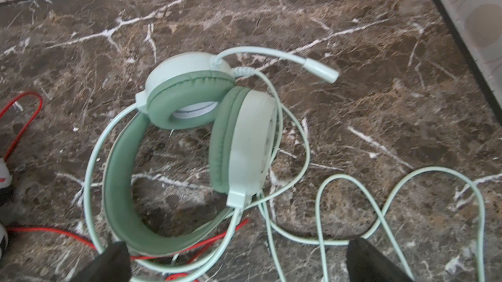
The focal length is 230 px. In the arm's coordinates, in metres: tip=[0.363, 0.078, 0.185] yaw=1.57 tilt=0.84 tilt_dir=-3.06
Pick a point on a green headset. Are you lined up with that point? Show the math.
Green headset: at (192, 94)
Where the gripper would land if lowered straight down: (252, 227)
Gap right in the picture ≈ -0.050 m
Gap up in the picture ≈ 0.112 m
Picture right, in the arm's axes = (cos(yaw), sin(yaw)) = (cos(1.57), sin(1.57)) = (0.001, 1.000)
Picture up, in the arm's axes = (-sin(yaw), cos(yaw)) = (-1.000, 0.001)
Move = gap right × picture right + gap up × picture up = -0.050 × (0.001, 1.000) + 0.112 × (-1.000, 0.001) = (-0.112, -0.050) m
New position = tip + move = (0.363, 0.078) + (-0.112, -0.050) = (0.251, 0.028) m
Length of the move = √((-0.112)² + (-0.050)²) = 0.123 m
Lined up (within 0.02 m)? 0.123 ≥ 0.02, so no
